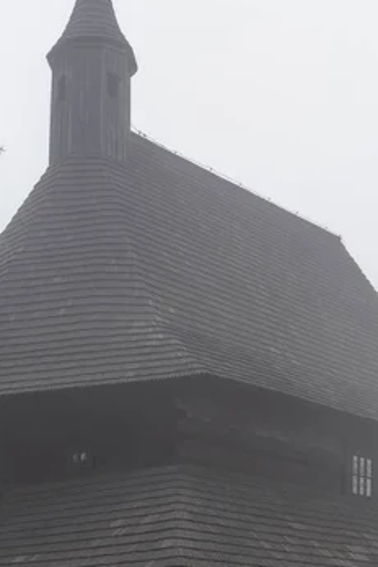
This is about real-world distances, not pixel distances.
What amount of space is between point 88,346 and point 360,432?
21.3 feet

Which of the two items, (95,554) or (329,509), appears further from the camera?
(329,509)

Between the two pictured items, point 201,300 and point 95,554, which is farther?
point 201,300

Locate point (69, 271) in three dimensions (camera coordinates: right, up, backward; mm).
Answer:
(-2267, 231, -21758)

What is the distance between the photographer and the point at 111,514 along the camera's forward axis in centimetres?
1816

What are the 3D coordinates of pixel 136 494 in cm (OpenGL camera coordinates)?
(-85, -339, -1830)

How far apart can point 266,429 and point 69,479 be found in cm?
370

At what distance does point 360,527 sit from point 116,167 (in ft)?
29.2

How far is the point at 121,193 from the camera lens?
23280 mm

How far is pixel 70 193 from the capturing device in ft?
76.9

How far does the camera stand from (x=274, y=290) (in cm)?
2505

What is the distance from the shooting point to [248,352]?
21.0 meters

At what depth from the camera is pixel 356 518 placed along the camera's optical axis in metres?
21.6

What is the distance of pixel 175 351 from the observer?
62.4 ft

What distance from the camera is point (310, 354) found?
23.4 metres

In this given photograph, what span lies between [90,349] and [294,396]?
149 inches

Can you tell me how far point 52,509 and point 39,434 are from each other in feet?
5.60

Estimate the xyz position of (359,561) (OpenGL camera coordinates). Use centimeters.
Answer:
(299, -487, -1997)

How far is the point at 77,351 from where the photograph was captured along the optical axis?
19.9 m

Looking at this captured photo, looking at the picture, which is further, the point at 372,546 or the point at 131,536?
the point at 372,546

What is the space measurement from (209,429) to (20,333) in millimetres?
4021
